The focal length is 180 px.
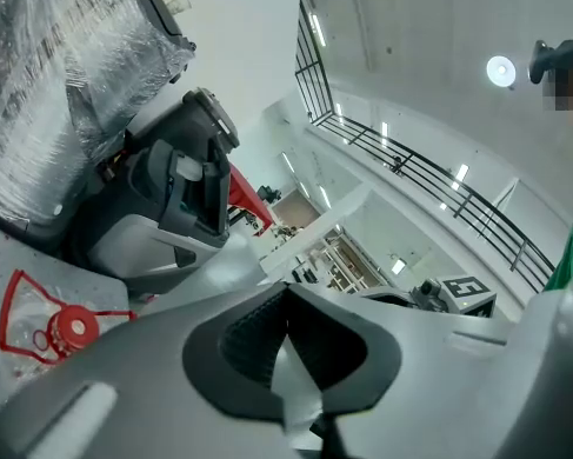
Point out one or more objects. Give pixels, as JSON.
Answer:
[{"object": "water jug", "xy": [60, 325]}]

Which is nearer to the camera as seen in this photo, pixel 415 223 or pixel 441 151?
pixel 415 223

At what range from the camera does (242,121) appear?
1.93m

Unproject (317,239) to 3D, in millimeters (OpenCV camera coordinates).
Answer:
(522, 177, 3060)

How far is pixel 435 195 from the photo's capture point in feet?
8.17

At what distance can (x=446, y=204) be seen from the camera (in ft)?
7.79

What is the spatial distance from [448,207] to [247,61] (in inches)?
142.86

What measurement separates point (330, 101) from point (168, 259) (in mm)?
5054

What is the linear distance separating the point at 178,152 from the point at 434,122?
4942 millimetres

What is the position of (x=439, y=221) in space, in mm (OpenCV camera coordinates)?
(2293, -45, 2217)

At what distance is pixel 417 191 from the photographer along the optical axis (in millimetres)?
2474

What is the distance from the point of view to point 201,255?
83.1 centimetres

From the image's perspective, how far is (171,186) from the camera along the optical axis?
60.2 centimetres

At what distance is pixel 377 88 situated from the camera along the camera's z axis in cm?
380.4

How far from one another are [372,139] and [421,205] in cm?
199.9

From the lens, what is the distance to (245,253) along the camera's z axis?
2942 millimetres

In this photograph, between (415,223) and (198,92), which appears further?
(415,223)
